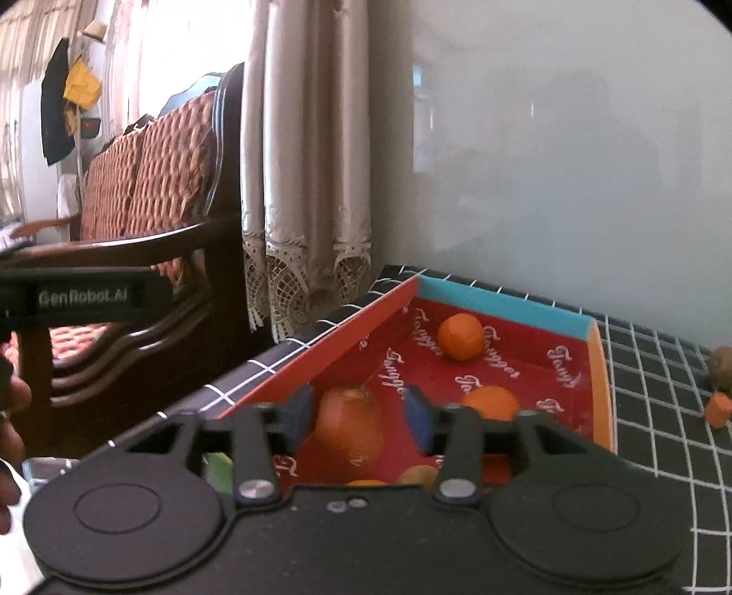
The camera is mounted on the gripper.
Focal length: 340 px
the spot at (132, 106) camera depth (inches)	46
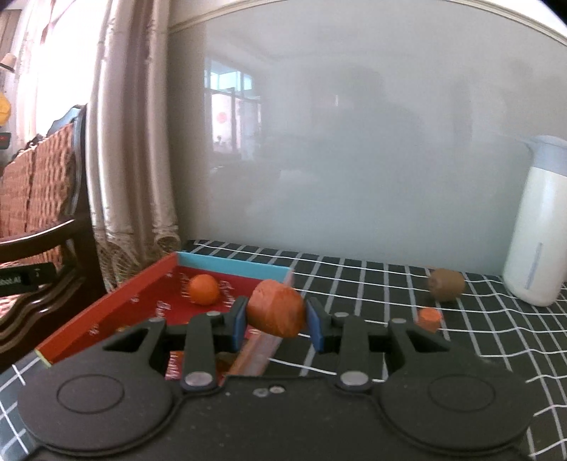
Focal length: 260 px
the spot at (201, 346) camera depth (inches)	3
